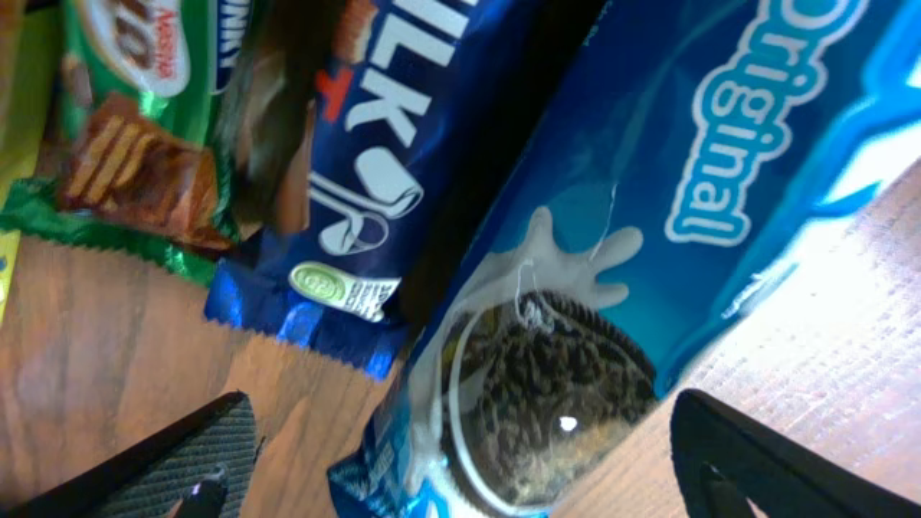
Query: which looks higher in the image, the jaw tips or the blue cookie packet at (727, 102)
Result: The blue cookie packet at (727, 102).
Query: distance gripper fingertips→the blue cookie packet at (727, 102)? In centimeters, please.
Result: ~7.4 cm.
